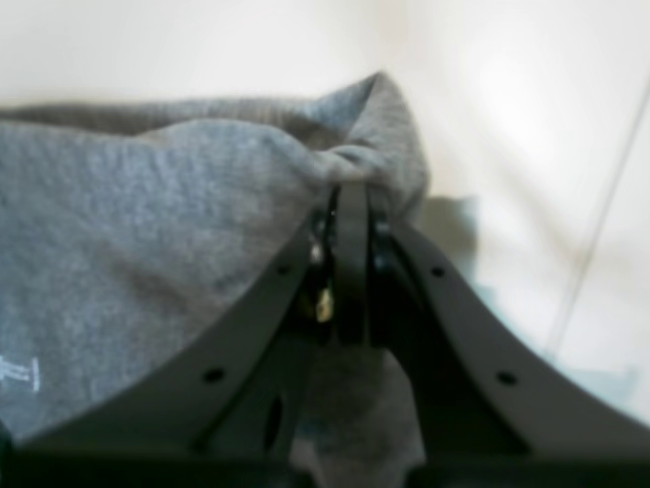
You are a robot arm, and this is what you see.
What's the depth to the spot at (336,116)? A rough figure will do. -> around 13 cm
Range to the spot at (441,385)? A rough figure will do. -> around 7 cm
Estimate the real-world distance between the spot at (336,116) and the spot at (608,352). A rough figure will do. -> around 13 cm
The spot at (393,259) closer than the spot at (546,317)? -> yes
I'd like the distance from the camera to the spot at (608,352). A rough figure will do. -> around 13 cm
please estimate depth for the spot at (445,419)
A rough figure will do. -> around 7 cm
